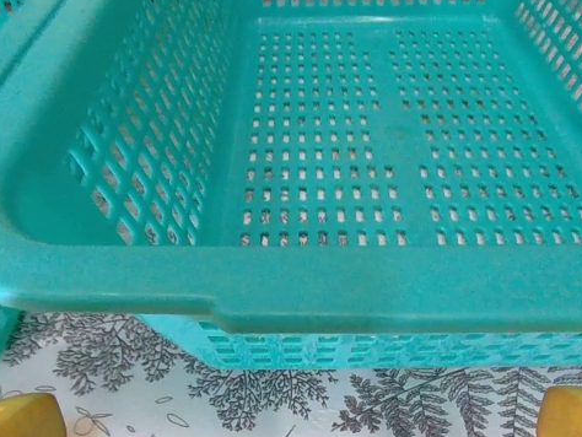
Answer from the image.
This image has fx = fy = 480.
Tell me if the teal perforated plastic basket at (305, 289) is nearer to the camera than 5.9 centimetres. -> No
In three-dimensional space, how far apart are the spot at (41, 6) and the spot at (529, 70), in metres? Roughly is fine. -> Around 0.28 metres
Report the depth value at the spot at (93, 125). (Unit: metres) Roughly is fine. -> Around 0.14 metres
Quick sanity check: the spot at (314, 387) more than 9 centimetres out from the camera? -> Yes
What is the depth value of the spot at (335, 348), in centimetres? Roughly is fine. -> Around 14 centimetres
